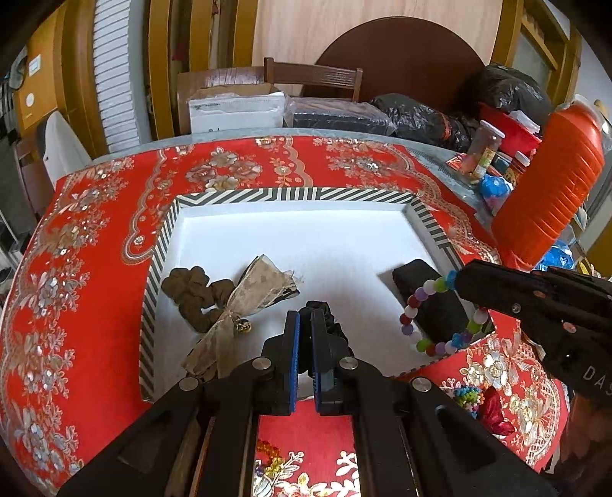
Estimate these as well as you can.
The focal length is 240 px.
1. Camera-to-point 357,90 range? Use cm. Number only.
76.1
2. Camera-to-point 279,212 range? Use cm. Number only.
29.5
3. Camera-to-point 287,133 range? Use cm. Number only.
49.2
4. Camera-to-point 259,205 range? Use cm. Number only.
28.3
